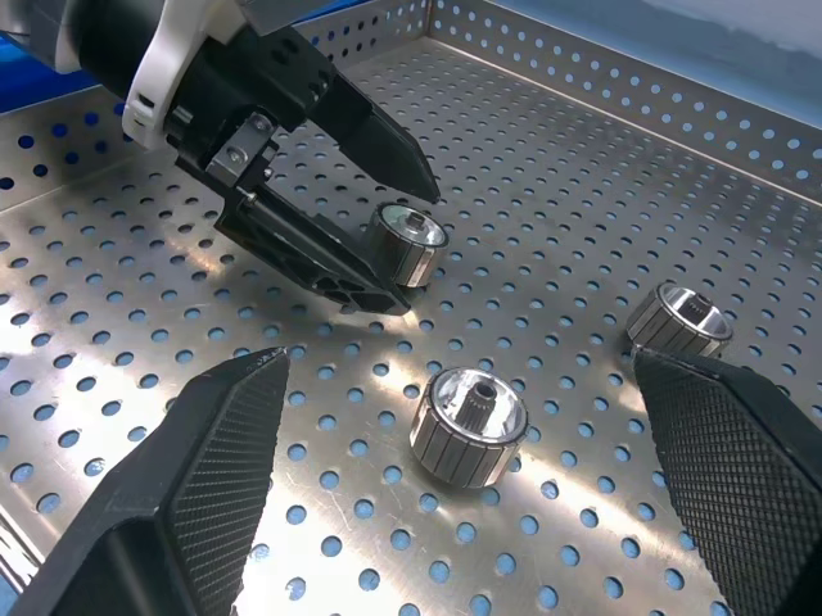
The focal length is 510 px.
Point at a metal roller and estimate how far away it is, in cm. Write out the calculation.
Pixel: (469, 426)
Edges: (421, 404), (515, 451)
Size in pixels = sqrt((515 - 421)^2 + (451 - 404)^2) = 105 px
Physical size: about 3.4 cm
Distance = focal length * physical size / size in pixels = 510 * 3.4 / 105 = 16.5 cm
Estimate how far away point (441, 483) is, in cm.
17.8
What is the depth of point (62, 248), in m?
0.229
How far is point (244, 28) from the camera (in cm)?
17.3
